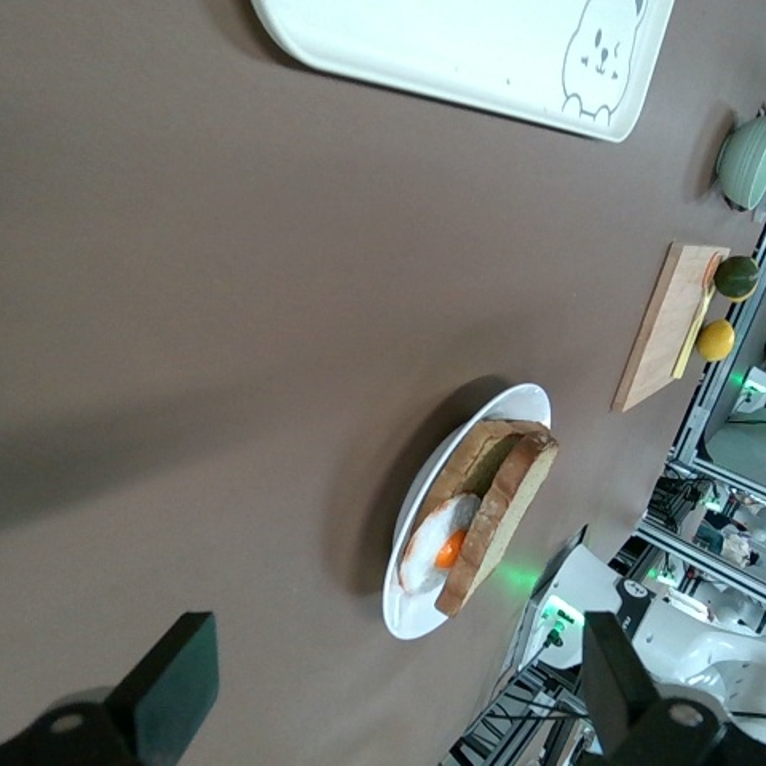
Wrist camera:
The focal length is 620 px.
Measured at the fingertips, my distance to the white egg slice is 305 millimeters.
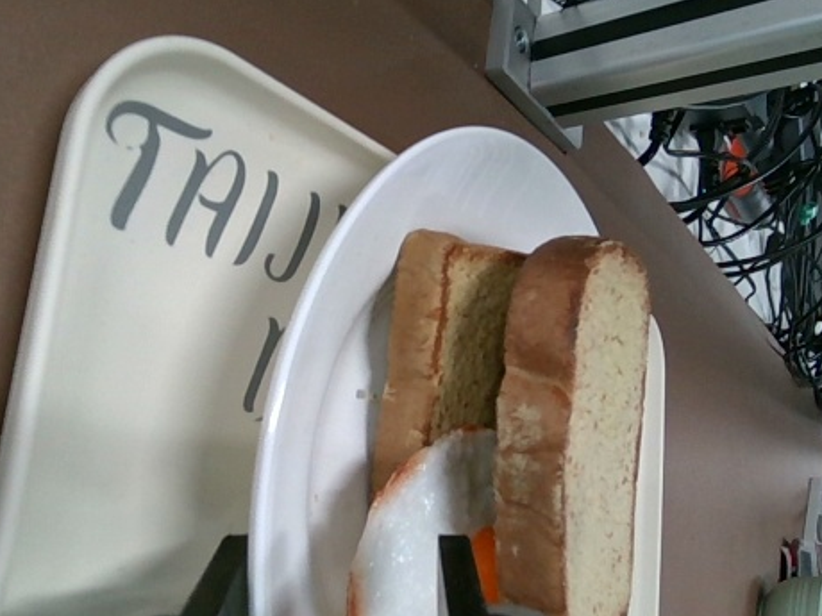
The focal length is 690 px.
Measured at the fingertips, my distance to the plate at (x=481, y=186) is 126 millimeters.
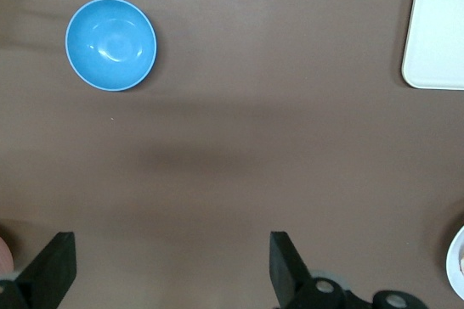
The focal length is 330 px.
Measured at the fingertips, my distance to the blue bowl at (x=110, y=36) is 420 millimeters.
